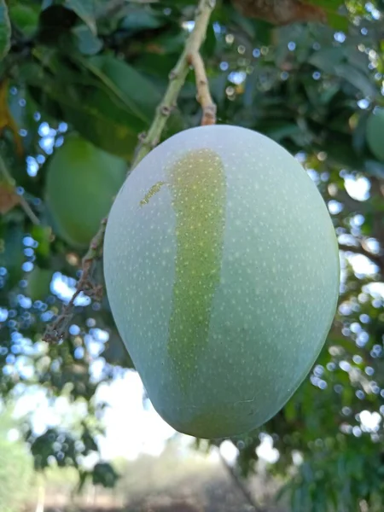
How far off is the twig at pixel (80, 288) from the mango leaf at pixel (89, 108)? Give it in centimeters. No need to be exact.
The straight-line distance between the mango leaf at pixel (89, 108) and the twig at pixel (80, 288) is 23 cm.

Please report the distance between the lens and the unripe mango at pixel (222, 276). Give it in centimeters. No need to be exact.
From the viewpoint of this photo, the unripe mango at pixel (222, 276) is 33 cm away.

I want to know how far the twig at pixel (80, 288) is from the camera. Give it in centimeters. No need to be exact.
Relative to the camera, the twig at pixel (80, 288) sits at a depth of 36 cm.

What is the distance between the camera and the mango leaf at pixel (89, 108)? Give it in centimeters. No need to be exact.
Seen from the camera, the mango leaf at pixel (89, 108) lies at a depth of 57 cm.

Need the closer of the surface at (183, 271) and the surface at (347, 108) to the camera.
In the depth comparison of the surface at (183, 271) and the surface at (347, 108), the closer one is the surface at (183, 271).

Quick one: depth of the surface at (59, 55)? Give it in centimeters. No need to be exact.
The range from the camera to the surface at (59, 55) is 57 cm.

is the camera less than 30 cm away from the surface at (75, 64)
no

